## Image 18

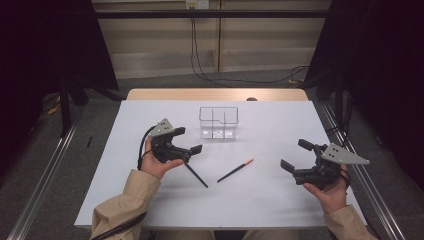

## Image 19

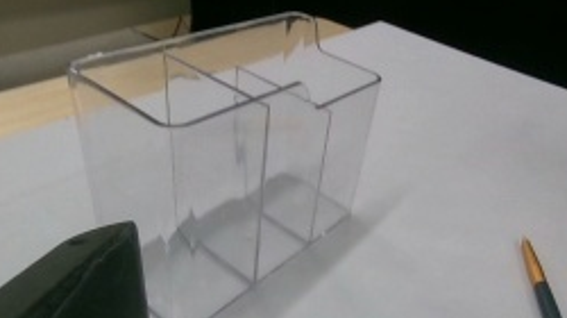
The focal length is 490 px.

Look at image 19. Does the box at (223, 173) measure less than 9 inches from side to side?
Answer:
yep
